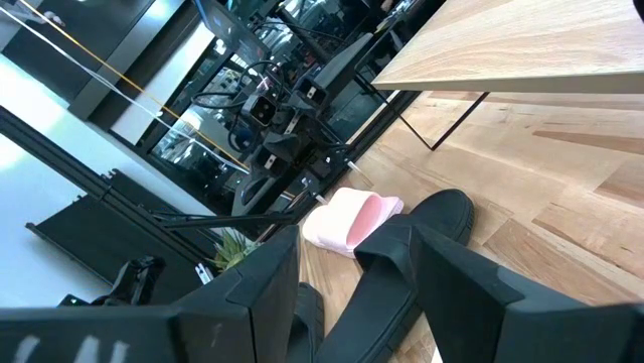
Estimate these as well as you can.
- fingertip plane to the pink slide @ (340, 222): 13.1 inches.
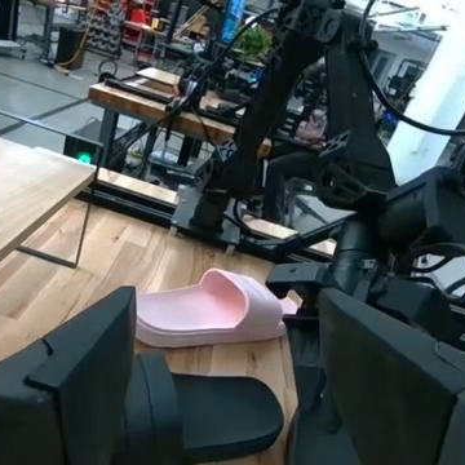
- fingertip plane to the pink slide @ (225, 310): 15.0 inches.
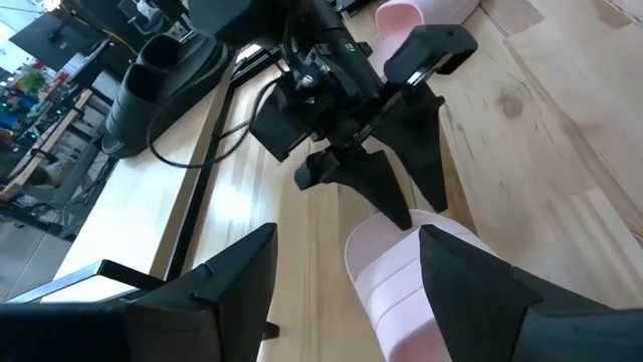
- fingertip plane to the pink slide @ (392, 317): 2.7 inches.
